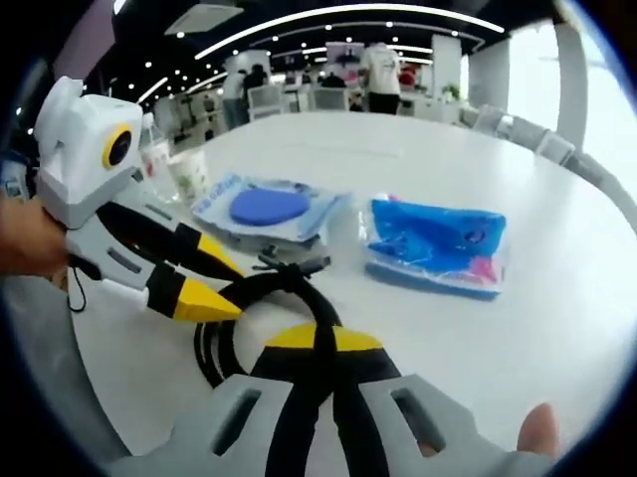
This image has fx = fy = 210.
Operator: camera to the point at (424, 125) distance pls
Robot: Approximately 663 mm
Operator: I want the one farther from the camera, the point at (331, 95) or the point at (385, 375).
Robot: The point at (331, 95)
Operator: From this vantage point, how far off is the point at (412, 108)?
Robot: Approximately 2390 mm
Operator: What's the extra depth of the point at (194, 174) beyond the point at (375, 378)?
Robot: Approximately 210 mm
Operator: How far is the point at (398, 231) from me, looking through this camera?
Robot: Approximately 178 mm
